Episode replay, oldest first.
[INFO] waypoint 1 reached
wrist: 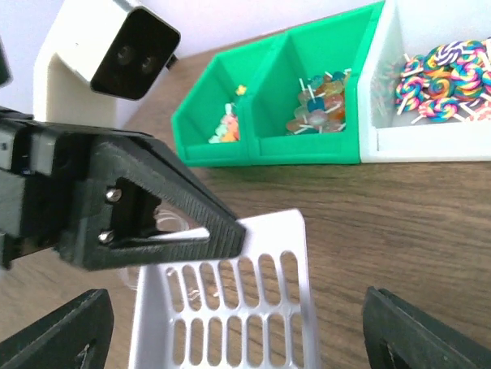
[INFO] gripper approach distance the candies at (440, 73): 10 in.
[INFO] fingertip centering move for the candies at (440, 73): Right 8 in; up 2 in.
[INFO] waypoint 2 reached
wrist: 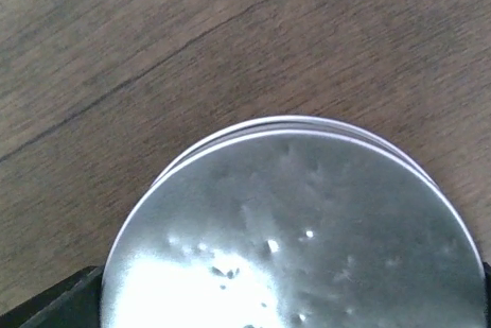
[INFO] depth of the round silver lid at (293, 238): 3 in.
